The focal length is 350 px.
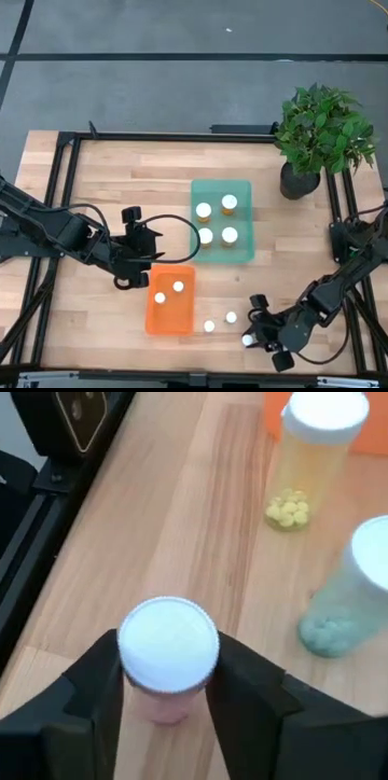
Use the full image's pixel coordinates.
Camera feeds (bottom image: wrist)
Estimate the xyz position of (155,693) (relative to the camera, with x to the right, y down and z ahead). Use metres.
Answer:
(-0.009, 0.026, 0.083)

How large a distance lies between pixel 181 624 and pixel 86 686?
1.27 inches

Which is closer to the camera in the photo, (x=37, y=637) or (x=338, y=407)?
(x=338, y=407)

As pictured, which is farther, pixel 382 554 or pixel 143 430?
pixel 143 430

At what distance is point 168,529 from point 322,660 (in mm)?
93

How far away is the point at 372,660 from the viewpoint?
0.498 feet

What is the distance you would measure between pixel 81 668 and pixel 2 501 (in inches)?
18.12

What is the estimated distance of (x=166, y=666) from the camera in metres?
0.09

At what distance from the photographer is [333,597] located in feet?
0.39

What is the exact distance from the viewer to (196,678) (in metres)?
0.08

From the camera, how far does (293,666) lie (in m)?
0.15

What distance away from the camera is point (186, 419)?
0.22 meters

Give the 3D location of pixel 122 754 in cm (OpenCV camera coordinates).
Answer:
(-2.8, 6.5, 13.1)

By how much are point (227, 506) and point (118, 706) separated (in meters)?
0.13

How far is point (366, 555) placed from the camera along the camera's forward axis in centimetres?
10.2

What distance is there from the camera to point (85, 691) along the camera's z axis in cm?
6.3

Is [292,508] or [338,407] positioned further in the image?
[292,508]
